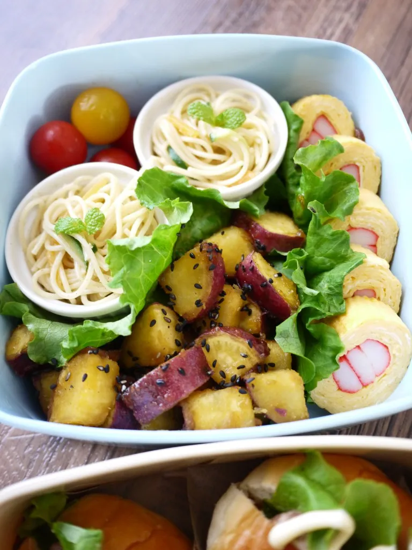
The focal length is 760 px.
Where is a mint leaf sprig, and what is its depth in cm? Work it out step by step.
Location: (220, 120)
Edge pixels: (187, 109), (244, 121)
Apparent size = √((244 - 187)² + (121 - 109)²) = 58 px
Real size ≈ 2.7 cm
Depth = focal length · real size / apparent size = 760 · 2.7 / 58 = 35.4 cm
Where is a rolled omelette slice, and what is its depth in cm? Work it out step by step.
Location: (370, 225)
Edge pixels: (355, 205), (392, 254)
Apparent size = √((392 - 355)² + (254 - 205)²) = 61 px
Real size ≈ 2.7 cm
Depth = focal length · real size / apparent size = 760 · 2.7 / 61 = 33.6 cm
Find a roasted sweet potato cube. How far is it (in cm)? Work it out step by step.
Location: (167, 385)
Edge pixels: (132, 409), (204, 357)
Apparent size = √((204 - 132)² + (409 - 357)²) = 89 px
Real size ≈ 3.4 cm
Depth = focal length · real size / apparent size = 760 · 3.4 / 89 = 29.0 cm
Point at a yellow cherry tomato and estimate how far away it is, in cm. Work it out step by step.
Location: (100, 115)
Edge pixels: (77, 95), (122, 134)
Apparent size = √((122 - 77)² + (134 - 95)²) = 60 px
Real size ≈ 2.8 cm
Depth = focal length · real size / apparent size = 760 · 2.8 / 60 = 35.5 cm
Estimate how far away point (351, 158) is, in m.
0.351
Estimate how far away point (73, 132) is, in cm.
35.8
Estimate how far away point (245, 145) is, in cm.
34.9
